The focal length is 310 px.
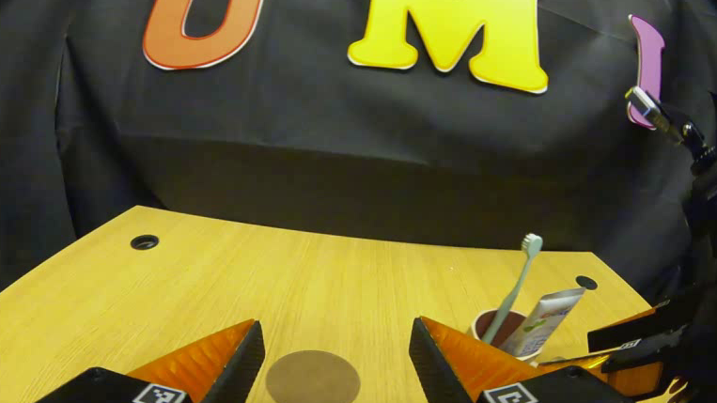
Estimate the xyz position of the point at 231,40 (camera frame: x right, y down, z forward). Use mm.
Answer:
(-216, -319, 419)

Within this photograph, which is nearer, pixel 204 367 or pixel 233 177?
pixel 204 367

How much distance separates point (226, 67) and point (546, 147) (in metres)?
0.59

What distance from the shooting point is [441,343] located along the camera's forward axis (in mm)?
117

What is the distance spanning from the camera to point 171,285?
328mm

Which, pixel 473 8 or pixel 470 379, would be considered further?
pixel 473 8

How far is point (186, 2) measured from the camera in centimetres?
38.1

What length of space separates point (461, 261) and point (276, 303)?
310mm

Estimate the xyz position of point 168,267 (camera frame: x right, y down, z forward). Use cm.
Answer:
(-27.4, 10.8, 36.3)

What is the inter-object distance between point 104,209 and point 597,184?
3.534ft

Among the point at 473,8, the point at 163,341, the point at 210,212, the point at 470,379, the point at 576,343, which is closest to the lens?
the point at 470,379

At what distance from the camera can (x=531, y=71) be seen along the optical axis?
425 millimetres

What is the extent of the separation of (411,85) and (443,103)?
6.2 cm

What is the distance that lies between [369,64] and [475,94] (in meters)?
0.18

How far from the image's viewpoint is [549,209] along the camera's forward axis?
50.6 centimetres

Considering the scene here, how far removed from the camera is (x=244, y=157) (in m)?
0.48

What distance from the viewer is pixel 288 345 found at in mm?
278

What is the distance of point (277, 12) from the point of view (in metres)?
0.41

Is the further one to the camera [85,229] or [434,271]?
[85,229]

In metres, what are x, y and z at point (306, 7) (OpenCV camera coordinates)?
(-0.082, -0.372, 0.404)

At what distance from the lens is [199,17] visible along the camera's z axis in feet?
1.30

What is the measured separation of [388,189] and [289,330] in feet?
0.99

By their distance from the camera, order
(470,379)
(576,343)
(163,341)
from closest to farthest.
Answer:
1. (470,379)
2. (163,341)
3. (576,343)
